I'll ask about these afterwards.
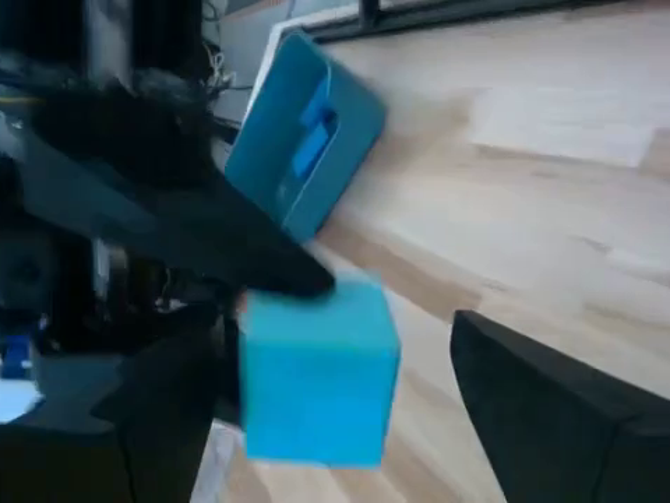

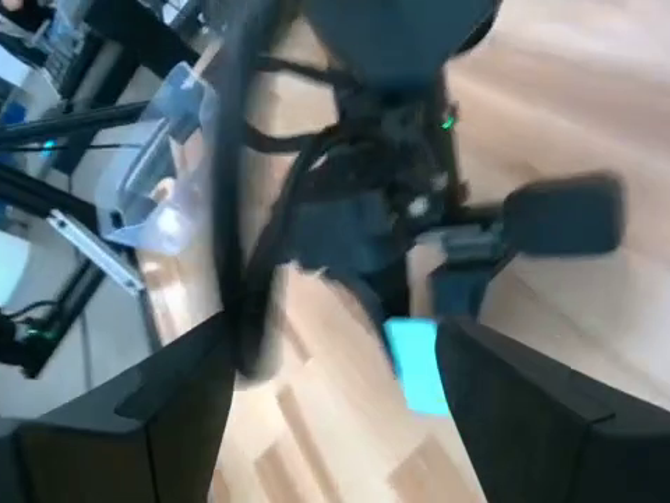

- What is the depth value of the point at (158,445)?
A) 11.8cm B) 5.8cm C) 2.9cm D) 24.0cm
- B
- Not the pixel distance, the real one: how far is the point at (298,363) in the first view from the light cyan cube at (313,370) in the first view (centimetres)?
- 0.3cm
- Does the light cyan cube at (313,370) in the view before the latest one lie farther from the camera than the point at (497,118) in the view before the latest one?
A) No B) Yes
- A
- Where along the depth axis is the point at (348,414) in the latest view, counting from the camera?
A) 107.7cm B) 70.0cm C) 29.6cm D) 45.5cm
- C
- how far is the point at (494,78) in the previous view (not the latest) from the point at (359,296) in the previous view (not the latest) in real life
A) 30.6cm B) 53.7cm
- A
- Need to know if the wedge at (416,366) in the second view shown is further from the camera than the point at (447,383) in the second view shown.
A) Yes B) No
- A
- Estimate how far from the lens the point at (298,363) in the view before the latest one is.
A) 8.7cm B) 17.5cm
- A
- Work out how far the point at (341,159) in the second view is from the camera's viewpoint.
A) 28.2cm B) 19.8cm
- B
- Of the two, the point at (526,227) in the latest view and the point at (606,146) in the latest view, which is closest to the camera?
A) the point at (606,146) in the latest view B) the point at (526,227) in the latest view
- B
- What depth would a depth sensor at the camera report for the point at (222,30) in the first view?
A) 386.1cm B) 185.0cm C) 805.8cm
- A
